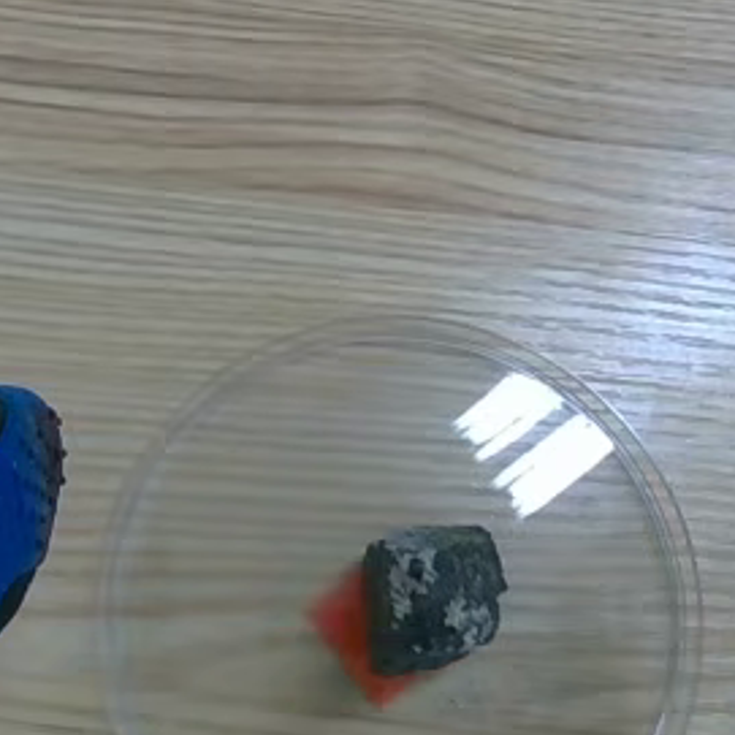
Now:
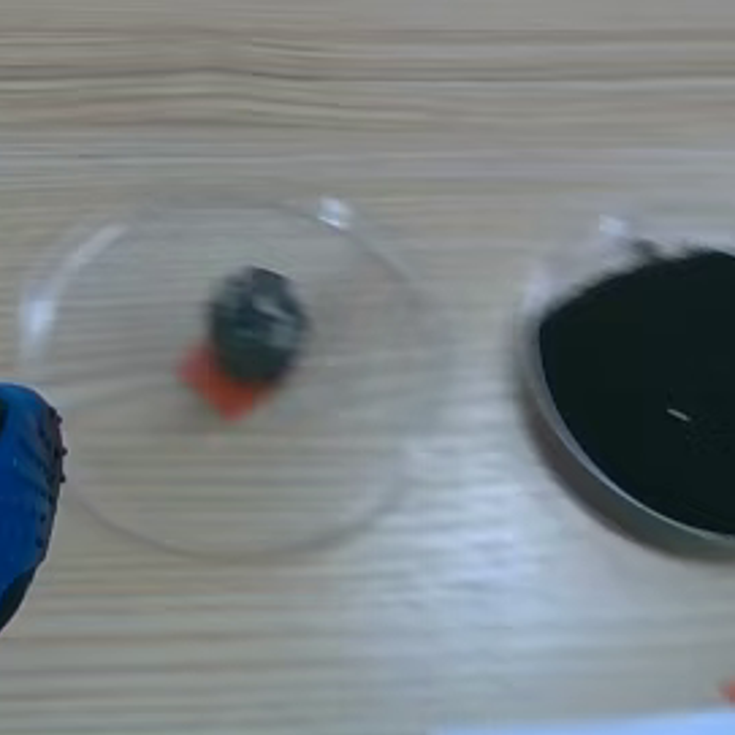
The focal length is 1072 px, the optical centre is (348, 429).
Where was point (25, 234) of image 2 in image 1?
[130, 365]
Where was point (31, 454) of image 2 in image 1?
on the gripper
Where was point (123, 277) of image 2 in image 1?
[257, 453]
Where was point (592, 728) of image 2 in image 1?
out of view
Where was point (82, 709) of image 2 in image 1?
out of view
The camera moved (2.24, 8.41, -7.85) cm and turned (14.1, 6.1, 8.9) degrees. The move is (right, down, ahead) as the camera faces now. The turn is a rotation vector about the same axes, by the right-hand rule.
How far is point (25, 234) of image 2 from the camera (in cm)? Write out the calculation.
Match in image 1: (130, 365)
Lens distortion: small
Without the rotation = (130, 365) rotated by (-14.1, -6.1, -8.9) degrees = (16, 678)
Parallax in y = 678 - 234 = 444 px
Pixels from centre = 678 - 429 = 249 px
Depth = (focal length * move down - pixels from centre * move ahead) / parallax = (1072 * 8.41 - 249 * (-7.85)) / 444 = (9015.52 - (-1954.65)) / 444 = 10970.17 / 444 = 24.7 cm
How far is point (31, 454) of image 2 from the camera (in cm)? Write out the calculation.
Match in image 1: it moves with the camera, so can't triangulate
Depth by eye: about 11.1 cm
